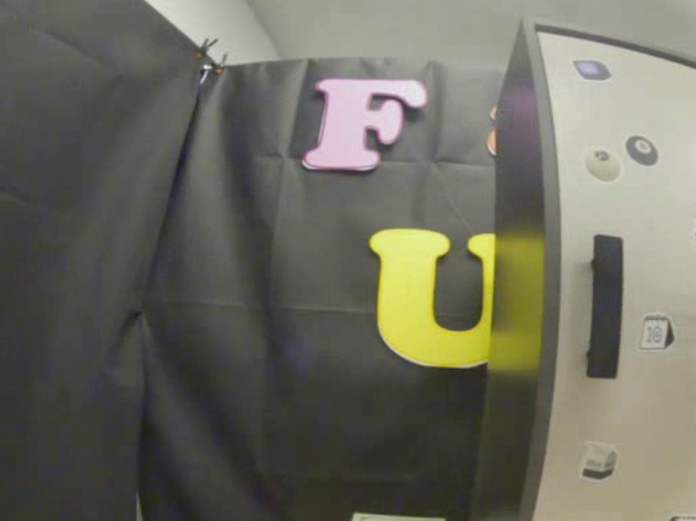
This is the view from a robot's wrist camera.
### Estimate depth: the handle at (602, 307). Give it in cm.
37.1 centimetres

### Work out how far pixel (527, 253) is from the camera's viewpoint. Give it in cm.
48.5 centimetres

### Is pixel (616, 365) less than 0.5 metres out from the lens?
yep

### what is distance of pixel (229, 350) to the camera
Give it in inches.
36.3 inches

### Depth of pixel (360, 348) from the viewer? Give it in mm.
900 millimetres

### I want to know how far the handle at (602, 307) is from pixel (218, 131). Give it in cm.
108.5 centimetres

